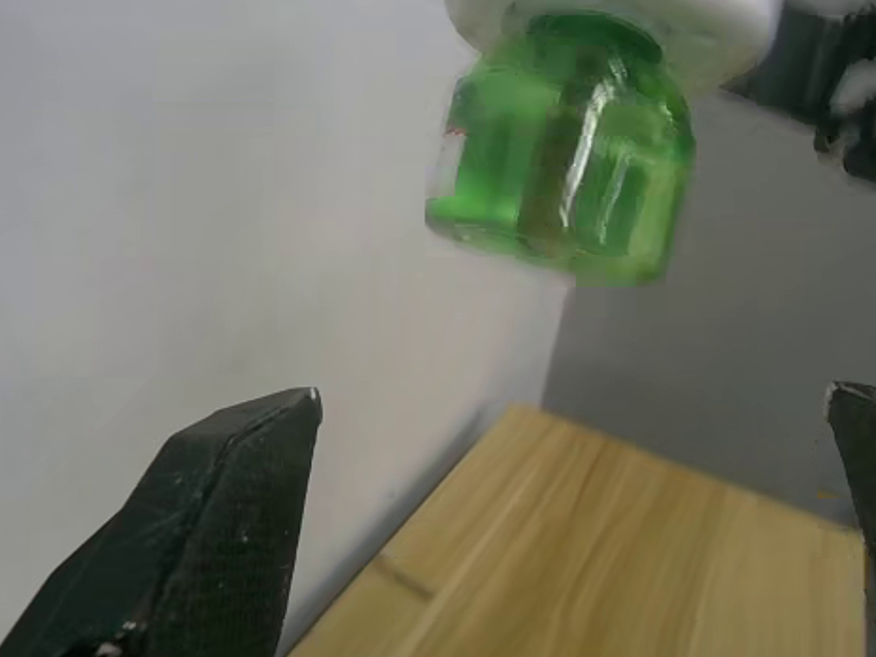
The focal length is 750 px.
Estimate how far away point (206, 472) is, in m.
0.07
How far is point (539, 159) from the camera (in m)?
0.10
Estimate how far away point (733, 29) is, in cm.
9.6
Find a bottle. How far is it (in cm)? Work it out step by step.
Position in the image: (563, 148)
Opposite edges: (539, 262), (601, 13)
Size in the image = √((601 − 539)² + (262 − 13)²) = 257 px
Real size ≈ 3.4 cm
Distance from the camera = focal length × real size / size in the image = 750 × 3.4 / 257 = 9.9 cm
